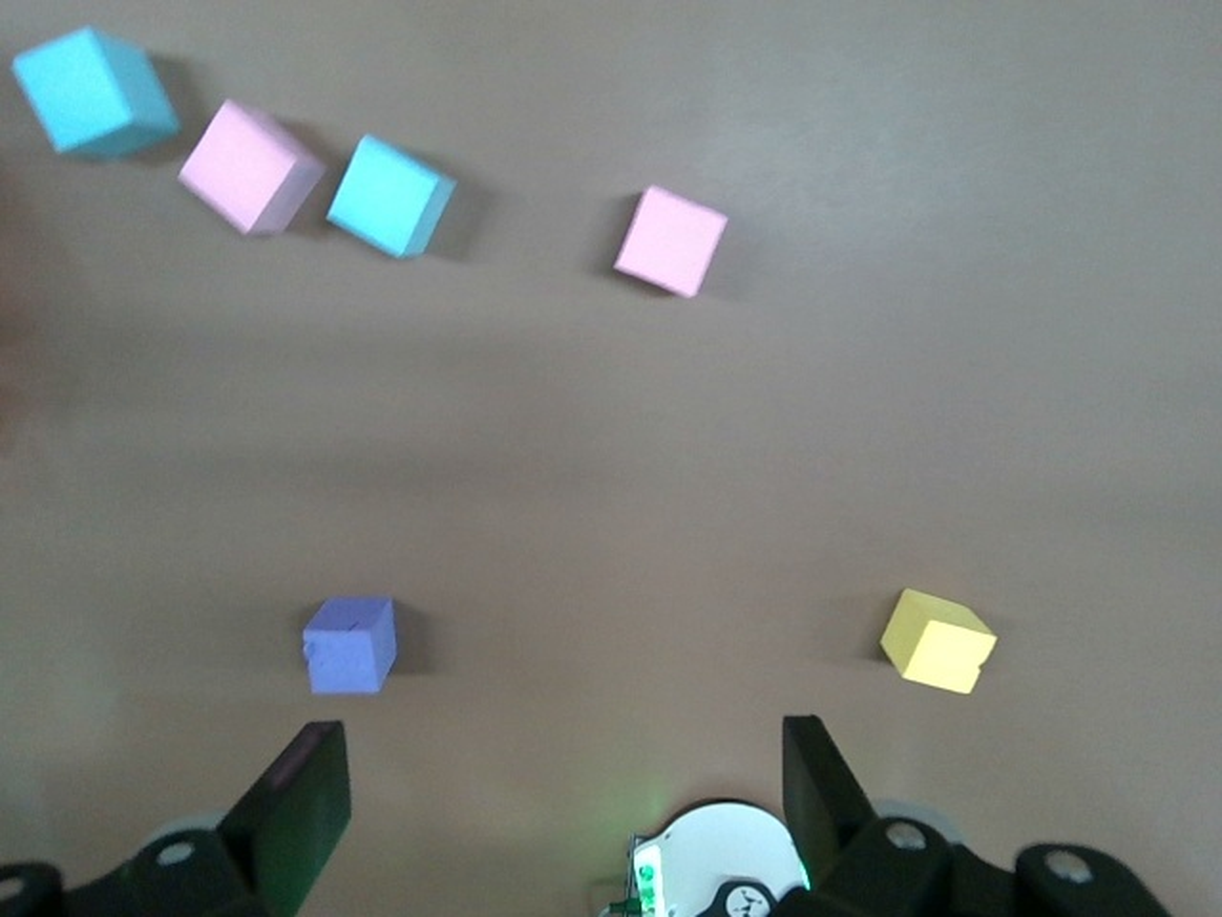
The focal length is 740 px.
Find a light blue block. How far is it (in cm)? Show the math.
Position in the image: (96, 94)
Opposite edges: (41, 121), (151, 68)
Apparent size = sqrt((151 - 41)**2 + (121 - 68)**2) = 122 px
Real size ~ 8.3 cm
Depth = focal length * real size / apparent size = 740 * 8.3 / 122 = 50.3 cm
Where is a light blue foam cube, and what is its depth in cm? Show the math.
Position in the image: (350, 635)
Opposite edges: (350, 597), (350, 692)
Apparent size = 692 - 597 = 95 px
Real size ~ 8.4 cm
Depth = focal length * real size / apparent size = 740 * 8.4 / 95 = 65.4 cm
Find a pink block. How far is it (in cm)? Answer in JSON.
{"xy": [249, 167], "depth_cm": 51.5}
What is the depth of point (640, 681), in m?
0.699
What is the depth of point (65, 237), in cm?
58.8
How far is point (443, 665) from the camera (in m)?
0.697
